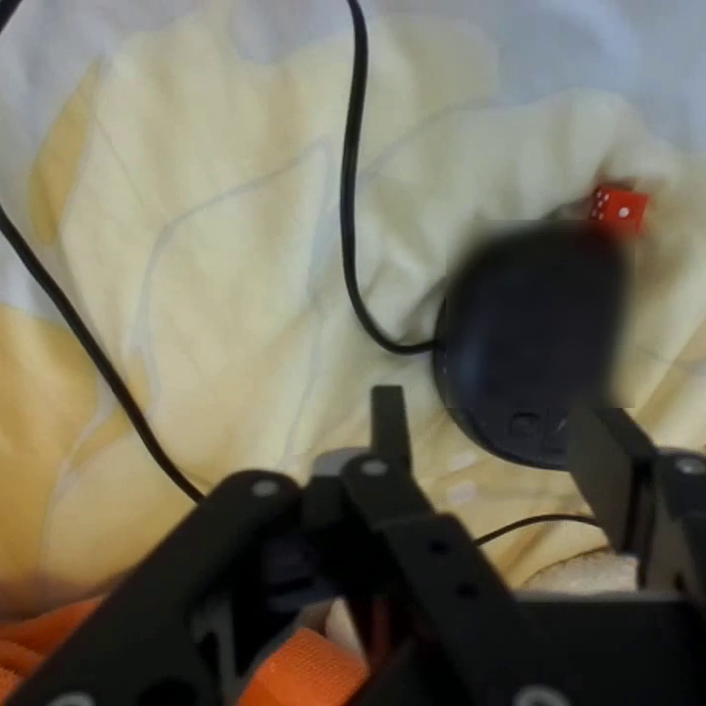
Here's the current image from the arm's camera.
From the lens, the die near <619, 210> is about 27.6 cm away.
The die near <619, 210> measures 2.2 cm across.
